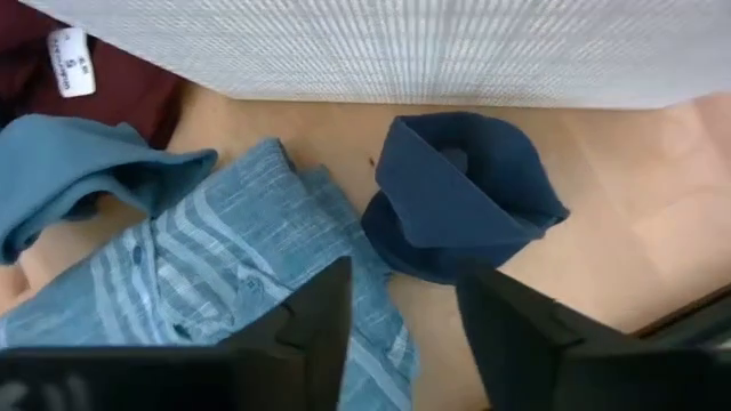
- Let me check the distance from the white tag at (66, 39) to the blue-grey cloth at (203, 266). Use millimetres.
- Close to 215 millimetres.
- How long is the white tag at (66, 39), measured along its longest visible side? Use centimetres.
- Approximately 5.0 centimetres.
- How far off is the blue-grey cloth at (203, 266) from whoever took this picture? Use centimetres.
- Depth: 23.2 centimetres.
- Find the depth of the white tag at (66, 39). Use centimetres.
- 28.0 centimetres.
